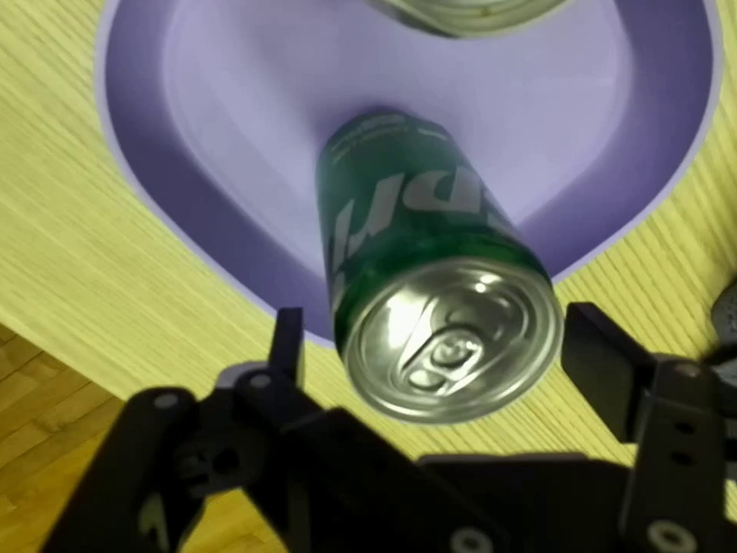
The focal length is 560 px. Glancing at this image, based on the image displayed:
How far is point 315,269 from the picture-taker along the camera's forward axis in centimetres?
25.0

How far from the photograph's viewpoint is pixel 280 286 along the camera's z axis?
236 mm

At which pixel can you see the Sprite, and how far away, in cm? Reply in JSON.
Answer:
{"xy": [434, 269], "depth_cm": 12.9}

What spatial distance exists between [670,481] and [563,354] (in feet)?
0.282

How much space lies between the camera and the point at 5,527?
4.916 ft

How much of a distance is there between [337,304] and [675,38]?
0.502 ft

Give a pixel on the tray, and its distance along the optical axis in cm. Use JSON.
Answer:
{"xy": [249, 100], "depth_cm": 21.0}

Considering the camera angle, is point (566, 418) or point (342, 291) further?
point (566, 418)

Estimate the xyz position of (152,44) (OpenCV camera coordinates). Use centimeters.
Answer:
(-7.3, -7.9, 18.7)

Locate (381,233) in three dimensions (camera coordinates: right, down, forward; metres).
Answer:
(0.003, -0.011, 0.143)

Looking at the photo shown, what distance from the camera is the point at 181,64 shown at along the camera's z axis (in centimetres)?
19.8

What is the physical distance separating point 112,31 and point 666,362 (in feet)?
0.577

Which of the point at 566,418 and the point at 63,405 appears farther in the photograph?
the point at 63,405

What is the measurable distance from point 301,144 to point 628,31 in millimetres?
124

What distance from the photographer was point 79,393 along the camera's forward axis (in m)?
1.259

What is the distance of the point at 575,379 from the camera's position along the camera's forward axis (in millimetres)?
163

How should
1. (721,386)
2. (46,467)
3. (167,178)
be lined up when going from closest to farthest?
(721,386), (167,178), (46,467)

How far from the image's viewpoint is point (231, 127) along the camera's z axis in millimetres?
214

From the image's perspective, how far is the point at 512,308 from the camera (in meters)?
0.136
